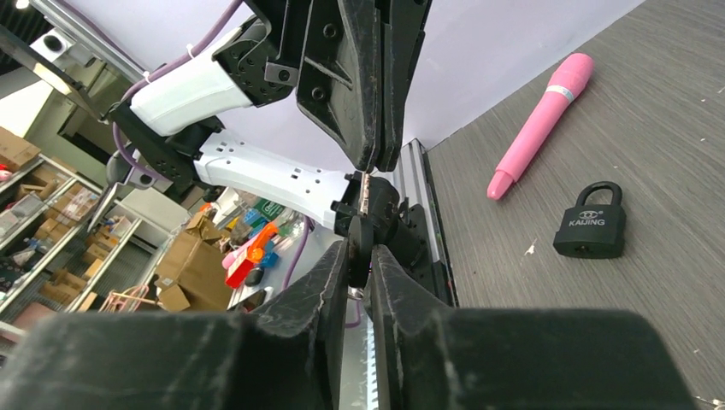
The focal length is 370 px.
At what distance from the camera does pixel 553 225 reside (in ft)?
1.35

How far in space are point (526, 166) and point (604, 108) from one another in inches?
4.65

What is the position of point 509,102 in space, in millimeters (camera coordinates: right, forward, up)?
(243, 617, 174)

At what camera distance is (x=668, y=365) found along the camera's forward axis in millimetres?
32

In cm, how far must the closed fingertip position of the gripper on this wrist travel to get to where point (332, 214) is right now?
30.4

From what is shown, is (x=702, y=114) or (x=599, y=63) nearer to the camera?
(x=702, y=114)

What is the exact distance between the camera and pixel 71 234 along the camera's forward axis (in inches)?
132.75

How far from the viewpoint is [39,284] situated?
3151mm

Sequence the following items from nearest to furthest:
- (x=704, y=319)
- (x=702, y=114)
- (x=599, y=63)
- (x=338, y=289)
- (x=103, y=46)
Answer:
(x=338, y=289) < (x=704, y=319) < (x=702, y=114) < (x=599, y=63) < (x=103, y=46)

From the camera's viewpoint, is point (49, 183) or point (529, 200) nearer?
point (529, 200)

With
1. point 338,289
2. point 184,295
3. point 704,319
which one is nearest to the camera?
point 338,289

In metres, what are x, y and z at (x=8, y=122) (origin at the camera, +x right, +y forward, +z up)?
(-3.309, 3.410, 0.781)

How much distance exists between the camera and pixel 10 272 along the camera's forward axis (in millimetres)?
2962

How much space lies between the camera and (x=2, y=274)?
291.8 centimetres

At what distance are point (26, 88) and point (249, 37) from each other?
4.81 m

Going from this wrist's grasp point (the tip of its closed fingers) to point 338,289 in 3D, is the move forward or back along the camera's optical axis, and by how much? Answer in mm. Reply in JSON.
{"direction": "back", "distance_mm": 48}

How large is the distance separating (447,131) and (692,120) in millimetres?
429

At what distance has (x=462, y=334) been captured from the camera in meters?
0.03

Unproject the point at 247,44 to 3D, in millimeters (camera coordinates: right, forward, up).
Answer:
(-92, 290, 127)

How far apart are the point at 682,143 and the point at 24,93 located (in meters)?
5.01

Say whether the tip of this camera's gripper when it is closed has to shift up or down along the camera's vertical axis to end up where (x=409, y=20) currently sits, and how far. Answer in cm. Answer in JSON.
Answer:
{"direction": "up", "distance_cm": 9.3}

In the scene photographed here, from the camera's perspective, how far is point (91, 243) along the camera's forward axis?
3551 mm

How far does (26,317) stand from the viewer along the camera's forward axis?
3.02 m

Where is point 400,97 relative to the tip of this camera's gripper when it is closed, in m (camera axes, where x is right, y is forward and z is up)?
(0.017, -0.011, 0.058)

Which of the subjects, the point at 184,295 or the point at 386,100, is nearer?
the point at 386,100

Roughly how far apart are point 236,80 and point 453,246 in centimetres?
33.7

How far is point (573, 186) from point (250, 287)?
705mm
